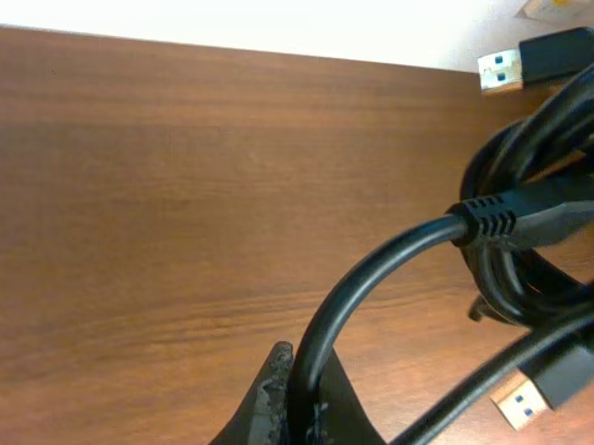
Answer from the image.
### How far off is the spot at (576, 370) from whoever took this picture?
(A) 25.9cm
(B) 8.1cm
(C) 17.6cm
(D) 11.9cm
(D) 11.9cm

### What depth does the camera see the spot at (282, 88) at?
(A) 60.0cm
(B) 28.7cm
(A) 60.0cm

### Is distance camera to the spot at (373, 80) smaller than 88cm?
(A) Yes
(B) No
(A) Yes

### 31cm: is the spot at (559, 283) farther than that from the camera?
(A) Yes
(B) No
(B) No

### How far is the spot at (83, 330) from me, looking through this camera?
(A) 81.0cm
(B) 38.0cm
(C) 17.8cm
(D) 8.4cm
(B) 38.0cm

